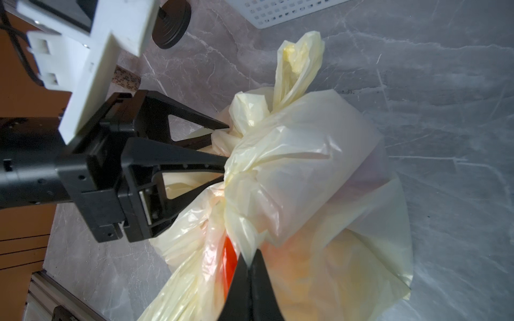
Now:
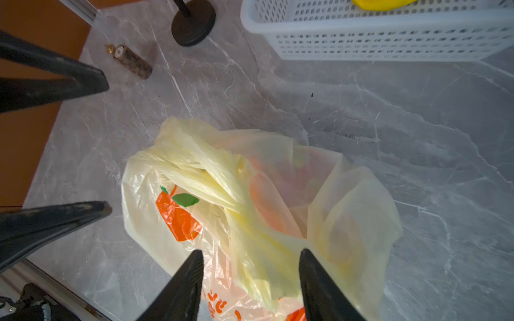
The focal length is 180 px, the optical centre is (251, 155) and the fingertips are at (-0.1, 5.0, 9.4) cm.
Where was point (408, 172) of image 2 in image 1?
[431, 116]
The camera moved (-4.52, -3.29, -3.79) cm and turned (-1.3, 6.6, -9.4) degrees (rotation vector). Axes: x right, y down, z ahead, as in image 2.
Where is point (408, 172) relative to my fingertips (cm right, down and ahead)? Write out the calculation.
Match in image 1: (431, 116)
Lens distortion: small, but non-square pixels can throw off triangulation
Depth ≈ 23.9 cm
Right of the camera ≈ 20.9 cm
Down from the camera ≈ 2.1 cm
Offset = (right, down, depth) − fingertips = (20.9, 2.1, 23.9) − (-0.1, 5.0, 9.4) = (21.0, -2.9, 14.5) cm
If I closed now, would that point be between the fingertips? no
